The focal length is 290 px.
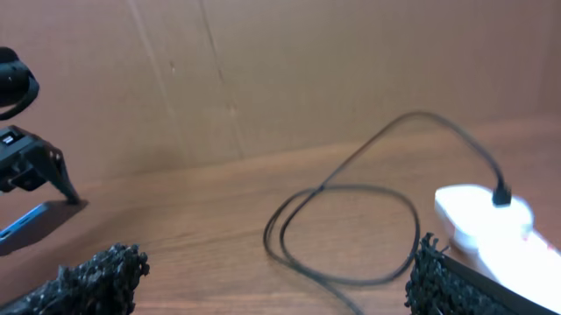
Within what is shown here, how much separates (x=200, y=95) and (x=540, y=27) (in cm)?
65.1

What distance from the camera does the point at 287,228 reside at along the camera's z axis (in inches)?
16.05

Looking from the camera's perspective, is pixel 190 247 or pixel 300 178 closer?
pixel 190 247

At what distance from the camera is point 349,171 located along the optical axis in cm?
51.1

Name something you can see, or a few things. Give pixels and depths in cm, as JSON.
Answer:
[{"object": "socket", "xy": [482, 214], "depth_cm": 27.6}, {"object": "brown cardboard wall", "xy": [306, 71], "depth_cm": 57.5}]

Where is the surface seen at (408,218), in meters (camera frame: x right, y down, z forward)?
(0.172, 0.082, 0.374)

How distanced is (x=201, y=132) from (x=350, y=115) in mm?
336

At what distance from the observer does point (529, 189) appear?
375 millimetres

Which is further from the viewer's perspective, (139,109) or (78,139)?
(78,139)

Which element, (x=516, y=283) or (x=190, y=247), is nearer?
(x=516, y=283)

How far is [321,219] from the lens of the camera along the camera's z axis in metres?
0.41

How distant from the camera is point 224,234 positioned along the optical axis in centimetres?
42.6

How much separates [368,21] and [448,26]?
143 mm

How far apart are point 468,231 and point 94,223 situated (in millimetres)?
606

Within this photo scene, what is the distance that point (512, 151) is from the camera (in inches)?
18.09

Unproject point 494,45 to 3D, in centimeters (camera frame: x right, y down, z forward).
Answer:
(39.9, -20.3, 51.8)

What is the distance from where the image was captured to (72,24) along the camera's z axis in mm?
592

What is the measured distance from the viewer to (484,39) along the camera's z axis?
1.692 ft
